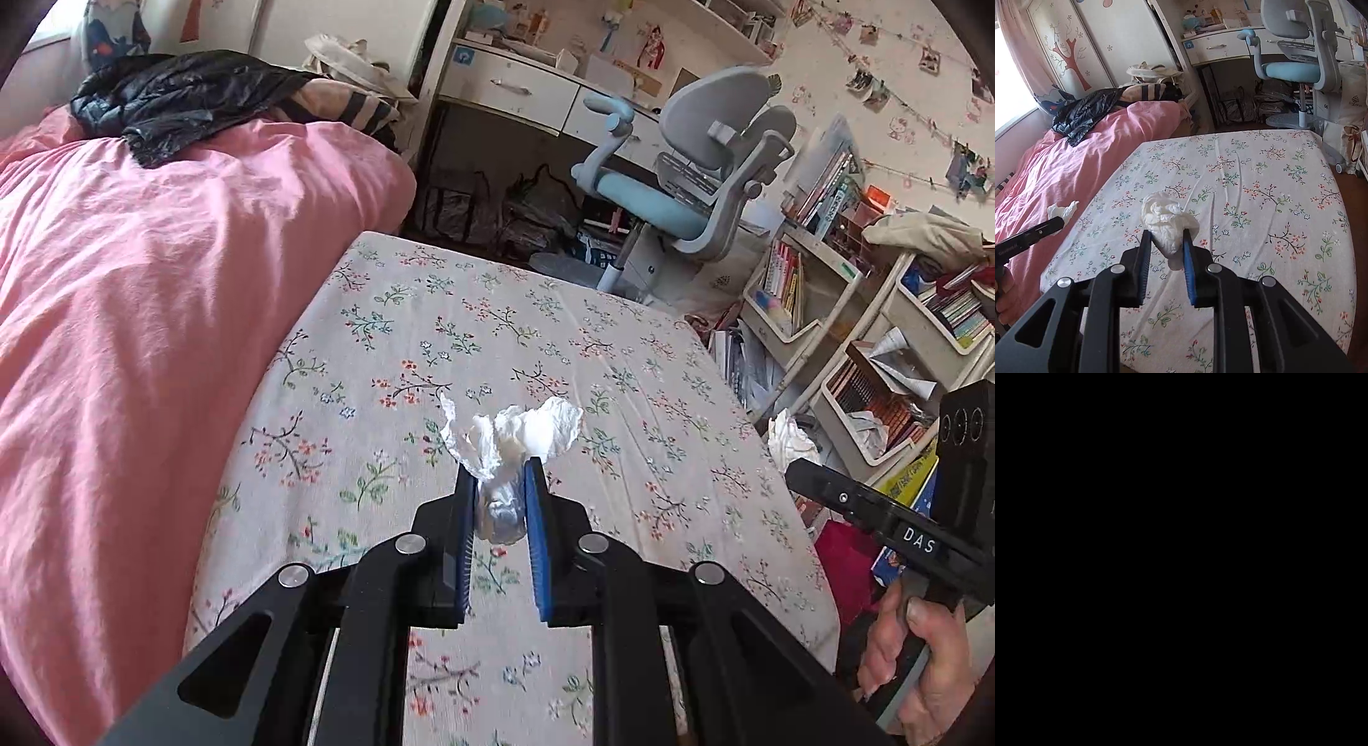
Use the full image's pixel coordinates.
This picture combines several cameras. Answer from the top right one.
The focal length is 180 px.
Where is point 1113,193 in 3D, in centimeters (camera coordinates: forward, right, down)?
(38.3, -15.5, 1.7)

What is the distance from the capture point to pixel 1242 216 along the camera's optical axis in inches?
9.56

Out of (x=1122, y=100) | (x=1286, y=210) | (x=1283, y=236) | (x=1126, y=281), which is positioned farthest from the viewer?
(x=1122, y=100)

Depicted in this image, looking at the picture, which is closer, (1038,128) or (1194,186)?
(1194,186)

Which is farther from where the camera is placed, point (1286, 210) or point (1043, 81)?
point (1043, 81)

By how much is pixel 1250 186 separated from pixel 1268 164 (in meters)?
0.066

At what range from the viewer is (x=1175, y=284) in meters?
0.194

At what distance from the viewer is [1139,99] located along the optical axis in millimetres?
773

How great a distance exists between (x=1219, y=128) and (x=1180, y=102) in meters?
0.627

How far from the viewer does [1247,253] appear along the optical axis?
0.199 meters

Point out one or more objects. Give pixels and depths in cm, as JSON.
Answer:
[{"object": "sheet", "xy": [1266, 178], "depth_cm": 28.2}]

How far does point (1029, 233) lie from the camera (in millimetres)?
141

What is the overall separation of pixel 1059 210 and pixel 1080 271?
4.71 inches

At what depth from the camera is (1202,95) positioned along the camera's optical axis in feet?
3.906

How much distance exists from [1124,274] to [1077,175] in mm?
443

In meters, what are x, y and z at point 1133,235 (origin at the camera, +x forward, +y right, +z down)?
(0.276, -0.078, 0.081)

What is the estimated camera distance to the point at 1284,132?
35.7cm

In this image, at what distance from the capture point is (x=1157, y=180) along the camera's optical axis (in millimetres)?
373
